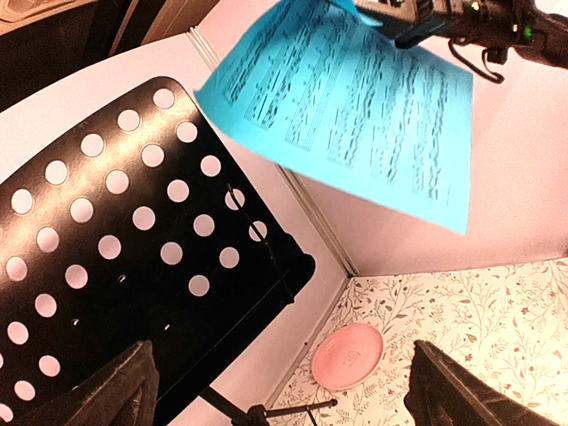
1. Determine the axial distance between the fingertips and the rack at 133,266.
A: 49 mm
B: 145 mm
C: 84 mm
B
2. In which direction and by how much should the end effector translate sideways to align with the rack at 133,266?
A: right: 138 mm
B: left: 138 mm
B
